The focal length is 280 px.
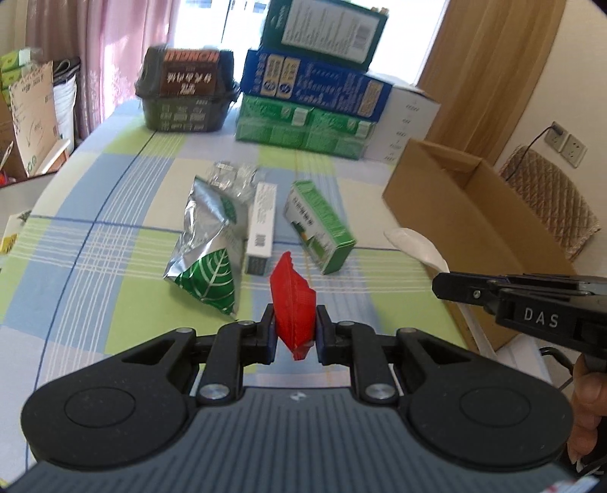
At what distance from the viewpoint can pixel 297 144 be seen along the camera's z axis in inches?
20.91

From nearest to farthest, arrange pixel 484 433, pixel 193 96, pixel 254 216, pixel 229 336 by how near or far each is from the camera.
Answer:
1. pixel 484 433
2. pixel 229 336
3. pixel 254 216
4. pixel 193 96

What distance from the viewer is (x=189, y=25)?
1.071 m

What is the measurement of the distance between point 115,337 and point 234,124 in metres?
0.483

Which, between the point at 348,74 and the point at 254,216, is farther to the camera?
the point at 348,74

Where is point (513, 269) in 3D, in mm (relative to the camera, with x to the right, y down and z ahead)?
(236, 21, 264)

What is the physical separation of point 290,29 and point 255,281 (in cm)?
40.8

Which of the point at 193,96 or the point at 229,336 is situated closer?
the point at 229,336

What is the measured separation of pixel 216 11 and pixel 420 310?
1.642 meters

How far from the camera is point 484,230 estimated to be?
303 mm

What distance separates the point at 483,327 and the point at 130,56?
1.623m

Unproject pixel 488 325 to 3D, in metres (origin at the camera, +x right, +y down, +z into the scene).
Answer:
(0.226, 0.091, 0.294)

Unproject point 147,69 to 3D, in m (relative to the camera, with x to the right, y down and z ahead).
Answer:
(-0.274, -0.316, 0.371)

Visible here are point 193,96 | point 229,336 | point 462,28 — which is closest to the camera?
point 229,336

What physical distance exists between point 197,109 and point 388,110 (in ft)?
1.214

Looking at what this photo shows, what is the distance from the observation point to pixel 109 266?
26.0cm

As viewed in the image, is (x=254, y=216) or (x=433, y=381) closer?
(x=433, y=381)

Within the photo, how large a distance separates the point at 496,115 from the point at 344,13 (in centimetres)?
72.9

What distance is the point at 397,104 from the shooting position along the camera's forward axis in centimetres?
51.3

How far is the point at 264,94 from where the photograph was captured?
454mm

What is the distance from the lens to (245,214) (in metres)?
0.351

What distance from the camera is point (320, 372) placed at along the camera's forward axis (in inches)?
9.92

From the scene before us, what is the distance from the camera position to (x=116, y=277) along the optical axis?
0.838 feet
